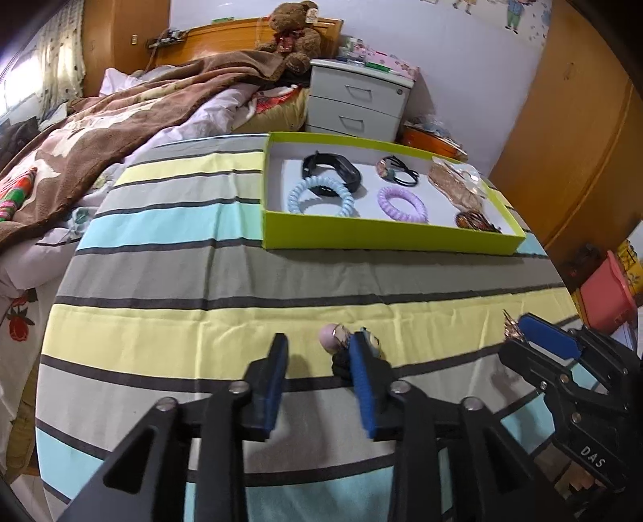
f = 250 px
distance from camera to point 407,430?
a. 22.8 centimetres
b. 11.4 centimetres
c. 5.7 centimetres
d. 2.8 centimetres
c
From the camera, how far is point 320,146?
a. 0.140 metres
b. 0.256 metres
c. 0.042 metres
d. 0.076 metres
b
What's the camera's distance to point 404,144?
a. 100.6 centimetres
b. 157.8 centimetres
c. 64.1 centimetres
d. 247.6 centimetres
a
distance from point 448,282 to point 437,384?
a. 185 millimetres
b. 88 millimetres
b
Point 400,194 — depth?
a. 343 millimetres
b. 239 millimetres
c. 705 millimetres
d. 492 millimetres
b
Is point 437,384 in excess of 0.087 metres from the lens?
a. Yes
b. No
a
